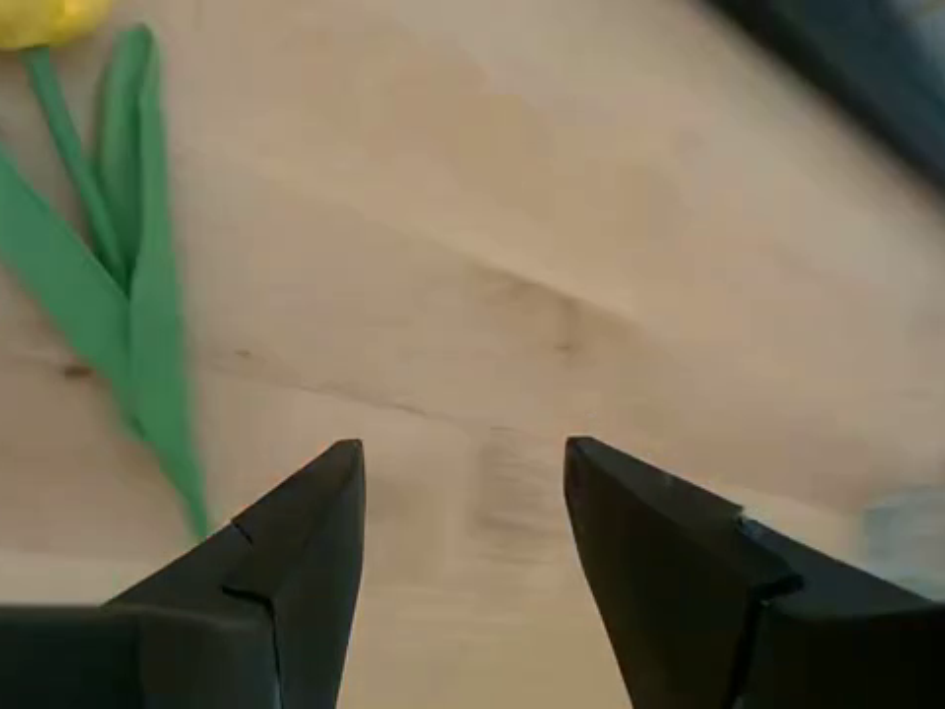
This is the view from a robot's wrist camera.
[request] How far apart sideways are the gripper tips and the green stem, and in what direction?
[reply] left 3.1 in
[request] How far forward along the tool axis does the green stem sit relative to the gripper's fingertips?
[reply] 1.4 in
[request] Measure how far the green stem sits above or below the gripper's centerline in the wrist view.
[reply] up 2.6 in
